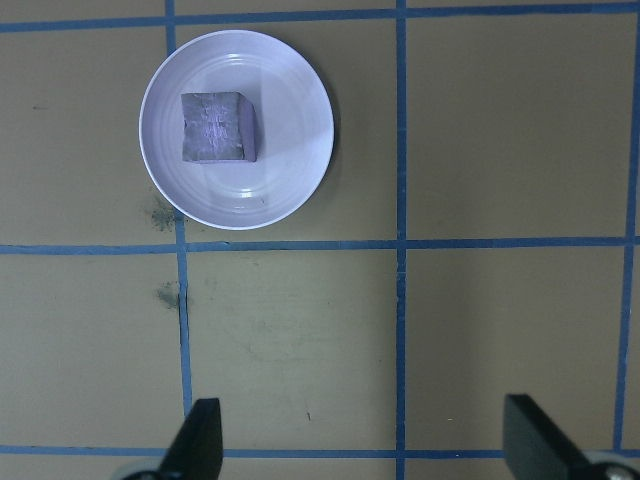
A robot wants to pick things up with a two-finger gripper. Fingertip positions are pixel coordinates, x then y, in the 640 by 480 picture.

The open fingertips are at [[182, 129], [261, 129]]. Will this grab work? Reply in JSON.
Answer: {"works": true}

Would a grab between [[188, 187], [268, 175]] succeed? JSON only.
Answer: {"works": false, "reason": "slips"}

